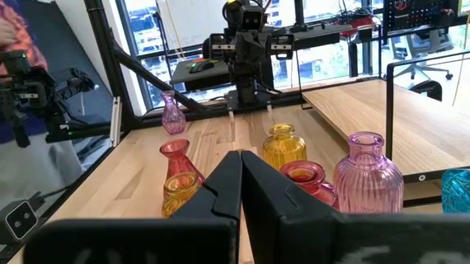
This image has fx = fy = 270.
In the photo, the tall pink vase at 368,182 is found to the right of the gripper.
For the fingers to line up with the red vase at 304,172, the hand should shift 5.9 cm right.
Centering the tool tip on the small yellow vase at 284,145 calls for a sideways translation of 8.1 cm right.
In camera coordinates, the small yellow vase at 284,145 has a depth of 35.9 cm.
The forward offset of the red vase at 304,172 from the gripper's fingertips along the gripper's axis is 8.6 cm.
Measured along the approach axis, the fingertips are short of the tall pink vase at 368,182 by 10.5 cm.
